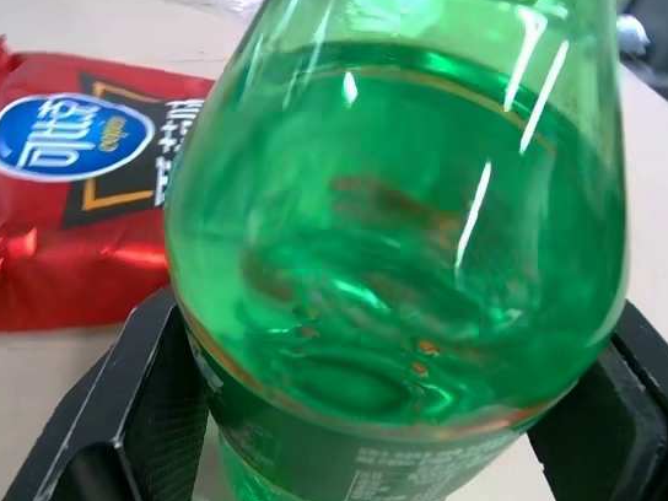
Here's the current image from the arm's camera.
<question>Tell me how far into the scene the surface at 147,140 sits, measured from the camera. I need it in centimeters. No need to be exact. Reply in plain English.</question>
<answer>Along the camera's viewing axis, the surface at 147,140 is 16cm out.</answer>
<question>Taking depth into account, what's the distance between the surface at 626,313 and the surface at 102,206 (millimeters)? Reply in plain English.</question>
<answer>Taking depth into account, the surface at 626,313 and the surface at 102,206 are 128mm apart.</answer>
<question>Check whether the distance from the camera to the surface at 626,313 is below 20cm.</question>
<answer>Yes.</answer>
